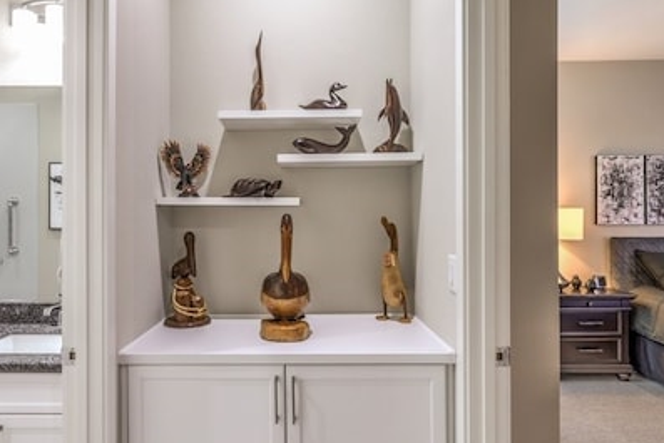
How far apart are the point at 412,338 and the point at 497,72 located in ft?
3.03

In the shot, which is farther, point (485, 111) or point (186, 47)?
point (186, 47)

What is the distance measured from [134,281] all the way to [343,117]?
1063 millimetres

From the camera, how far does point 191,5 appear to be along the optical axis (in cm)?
230

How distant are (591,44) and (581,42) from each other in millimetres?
118

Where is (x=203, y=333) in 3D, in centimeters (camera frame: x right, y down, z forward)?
(-50, 43, 195)

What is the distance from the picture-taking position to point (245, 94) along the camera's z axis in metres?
2.31

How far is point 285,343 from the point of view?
69.8 inches

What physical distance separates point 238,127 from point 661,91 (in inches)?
185

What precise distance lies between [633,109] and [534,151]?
341 cm

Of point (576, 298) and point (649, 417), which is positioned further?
point (576, 298)

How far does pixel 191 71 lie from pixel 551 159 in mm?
1692

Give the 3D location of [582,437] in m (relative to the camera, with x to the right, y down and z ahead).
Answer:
(1.57, 1.36, 3.35)

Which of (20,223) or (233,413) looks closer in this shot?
(233,413)

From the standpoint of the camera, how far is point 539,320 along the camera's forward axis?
2.45m

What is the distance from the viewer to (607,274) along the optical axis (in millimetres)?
5101

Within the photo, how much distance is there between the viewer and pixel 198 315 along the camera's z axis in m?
2.05

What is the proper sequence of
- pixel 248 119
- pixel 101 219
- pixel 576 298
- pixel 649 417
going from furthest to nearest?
pixel 576 298, pixel 649 417, pixel 248 119, pixel 101 219

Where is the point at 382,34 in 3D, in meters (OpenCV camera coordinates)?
(0.22, -0.84, 2.36)

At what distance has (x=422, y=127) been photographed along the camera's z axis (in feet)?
6.92

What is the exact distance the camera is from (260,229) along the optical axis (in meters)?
2.30

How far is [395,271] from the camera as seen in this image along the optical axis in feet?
7.00

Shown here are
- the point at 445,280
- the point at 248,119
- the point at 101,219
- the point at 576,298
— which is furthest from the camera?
the point at 576,298
